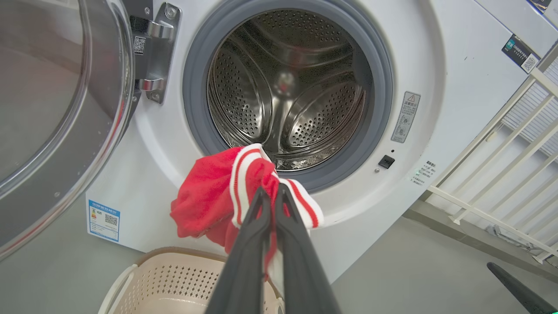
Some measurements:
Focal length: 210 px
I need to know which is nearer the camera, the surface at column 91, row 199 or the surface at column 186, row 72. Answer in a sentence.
Between the surface at column 91, row 199 and the surface at column 186, row 72, the lens is nearest to the surface at column 186, row 72.
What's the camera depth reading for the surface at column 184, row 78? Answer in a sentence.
The picture puts the surface at column 184, row 78 at a depth of 29.9cm.
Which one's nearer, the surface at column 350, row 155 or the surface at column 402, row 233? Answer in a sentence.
Looking at the surface at column 350, row 155 and the surface at column 402, row 233, what sits nearer the lens is the surface at column 350, row 155.
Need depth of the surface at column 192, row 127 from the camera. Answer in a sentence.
The depth of the surface at column 192, row 127 is 33.2cm.
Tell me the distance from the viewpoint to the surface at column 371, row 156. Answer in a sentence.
The surface at column 371, row 156 lies at roughly 35.4cm from the camera.
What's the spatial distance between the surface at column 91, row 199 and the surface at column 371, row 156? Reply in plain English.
Straight-line distance, the surface at column 91, row 199 to the surface at column 371, row 156: 52.0cm.
